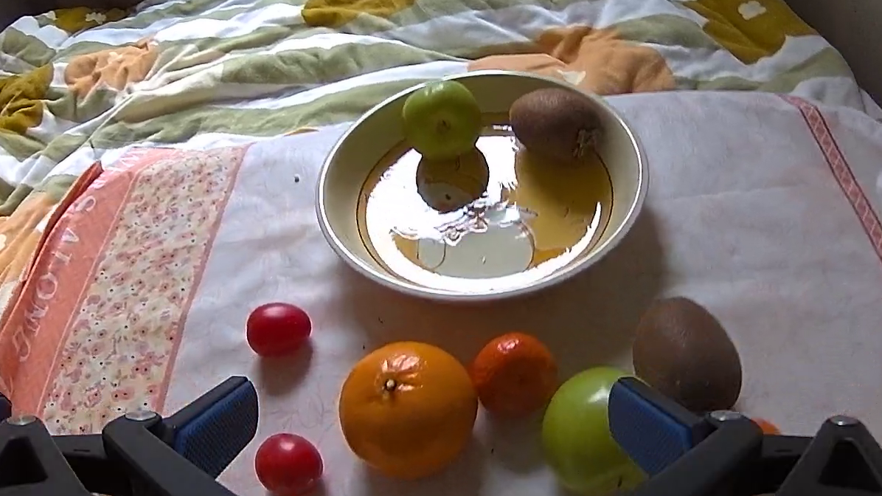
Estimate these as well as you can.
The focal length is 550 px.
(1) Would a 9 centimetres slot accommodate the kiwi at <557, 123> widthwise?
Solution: yes
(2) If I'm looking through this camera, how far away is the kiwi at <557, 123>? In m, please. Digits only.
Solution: 0.325
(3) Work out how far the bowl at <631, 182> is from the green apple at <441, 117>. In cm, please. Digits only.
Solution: 12.5
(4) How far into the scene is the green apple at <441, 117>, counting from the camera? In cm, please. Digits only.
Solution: 34.4
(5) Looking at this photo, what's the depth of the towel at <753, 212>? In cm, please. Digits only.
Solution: 30.9
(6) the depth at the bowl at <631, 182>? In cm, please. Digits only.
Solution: 30.6
